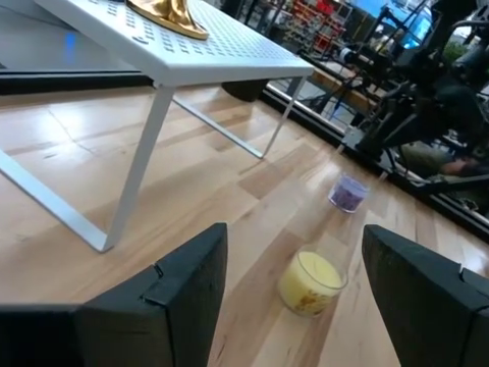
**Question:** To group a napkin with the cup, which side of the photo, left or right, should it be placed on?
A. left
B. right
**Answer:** B.

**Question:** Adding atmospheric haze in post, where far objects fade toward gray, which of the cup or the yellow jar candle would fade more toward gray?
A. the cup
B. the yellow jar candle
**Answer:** A.

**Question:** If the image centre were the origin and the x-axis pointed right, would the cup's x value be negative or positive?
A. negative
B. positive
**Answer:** B.

